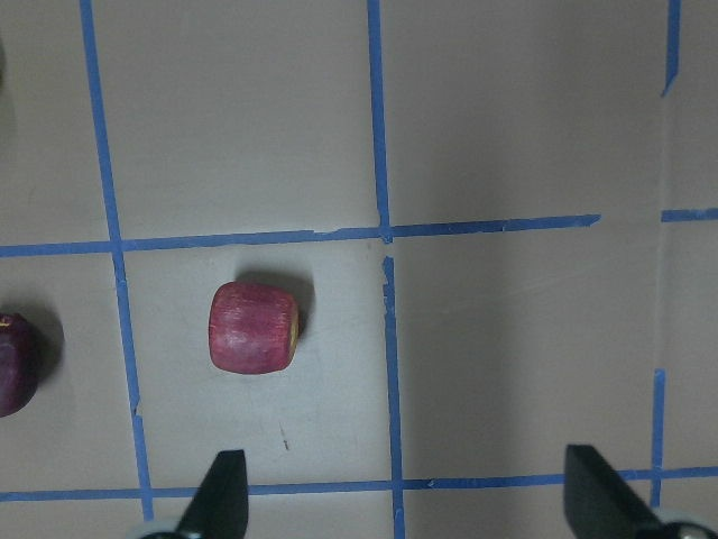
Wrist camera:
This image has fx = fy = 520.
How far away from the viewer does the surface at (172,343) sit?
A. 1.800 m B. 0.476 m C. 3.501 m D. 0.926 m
B
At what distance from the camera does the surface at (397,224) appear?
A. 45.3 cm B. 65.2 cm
A
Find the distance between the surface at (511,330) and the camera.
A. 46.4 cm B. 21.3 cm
A
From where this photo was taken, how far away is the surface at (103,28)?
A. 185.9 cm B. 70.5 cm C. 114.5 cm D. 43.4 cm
D
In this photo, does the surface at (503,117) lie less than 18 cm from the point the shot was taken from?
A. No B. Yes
A
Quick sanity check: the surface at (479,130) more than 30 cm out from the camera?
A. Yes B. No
A
